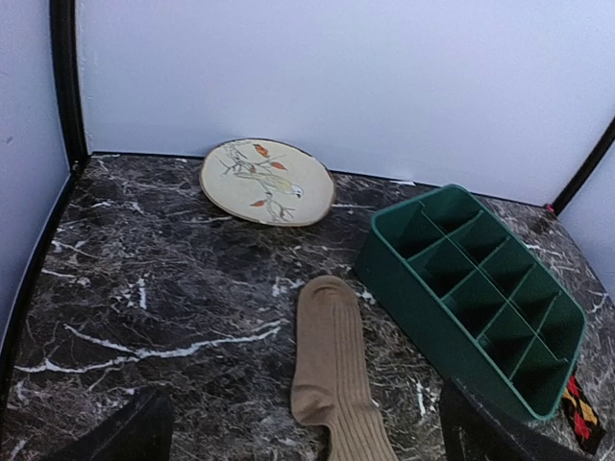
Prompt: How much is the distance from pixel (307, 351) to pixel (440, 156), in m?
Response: Approximately 0.481 m.

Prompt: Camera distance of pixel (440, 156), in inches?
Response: Approximately 23.9 in.

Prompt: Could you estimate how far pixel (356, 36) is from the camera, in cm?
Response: Approximately 41.8 cm.

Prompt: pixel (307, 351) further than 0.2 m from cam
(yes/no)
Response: Yes.

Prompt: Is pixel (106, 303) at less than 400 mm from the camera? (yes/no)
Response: Yes.

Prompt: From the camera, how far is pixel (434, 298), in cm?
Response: Approximately 30.6 cm.

